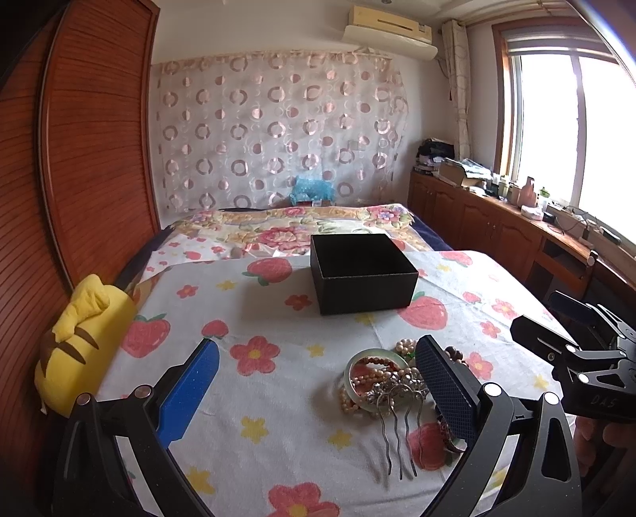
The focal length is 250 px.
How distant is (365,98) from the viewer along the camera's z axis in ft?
5.643

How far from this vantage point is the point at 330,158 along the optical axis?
2.011 meters

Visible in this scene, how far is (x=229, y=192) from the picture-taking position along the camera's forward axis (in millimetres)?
1985

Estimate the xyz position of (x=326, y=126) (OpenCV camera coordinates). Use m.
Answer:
(0.073, -1.238, 1.839)

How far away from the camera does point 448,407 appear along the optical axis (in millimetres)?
70

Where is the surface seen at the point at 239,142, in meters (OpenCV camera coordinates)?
(-0.659, -1.078, 1.776)

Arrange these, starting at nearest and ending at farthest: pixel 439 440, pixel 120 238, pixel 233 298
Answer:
pixel 439 440
pixel 233 298
pixel 120 238

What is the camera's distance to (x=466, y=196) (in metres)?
1.469

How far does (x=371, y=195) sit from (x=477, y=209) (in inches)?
40.92

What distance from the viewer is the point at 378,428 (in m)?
0.178

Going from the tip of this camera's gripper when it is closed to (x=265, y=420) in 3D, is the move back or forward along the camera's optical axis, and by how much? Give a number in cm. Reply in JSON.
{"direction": "forward", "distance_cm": 5.2}

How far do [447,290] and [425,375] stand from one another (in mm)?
306

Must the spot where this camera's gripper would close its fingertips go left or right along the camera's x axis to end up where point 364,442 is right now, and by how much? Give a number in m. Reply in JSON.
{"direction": "right", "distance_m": 0.040}

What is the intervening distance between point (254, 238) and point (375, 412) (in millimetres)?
1069

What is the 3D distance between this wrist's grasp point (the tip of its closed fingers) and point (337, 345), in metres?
0.144

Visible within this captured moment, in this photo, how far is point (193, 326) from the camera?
0.908 feet

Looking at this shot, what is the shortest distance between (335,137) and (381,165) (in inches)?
18.94

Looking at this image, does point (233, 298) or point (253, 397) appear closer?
point (253, 397)

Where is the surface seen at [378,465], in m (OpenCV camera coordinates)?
(0.049, 0.157, 0.146)

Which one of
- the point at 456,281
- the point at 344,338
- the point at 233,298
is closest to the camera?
the point at 344,338

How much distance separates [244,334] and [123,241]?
0.945 m

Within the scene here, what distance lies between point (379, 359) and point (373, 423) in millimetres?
70

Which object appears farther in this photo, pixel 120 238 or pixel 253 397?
pixel 120 238

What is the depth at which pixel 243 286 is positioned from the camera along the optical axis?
0.356 m

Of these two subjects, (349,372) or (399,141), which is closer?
(349,372)

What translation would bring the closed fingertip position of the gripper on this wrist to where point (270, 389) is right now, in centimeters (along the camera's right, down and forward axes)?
(-4.5, 7.9, 8.2)

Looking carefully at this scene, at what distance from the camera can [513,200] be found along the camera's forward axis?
50.27 inches
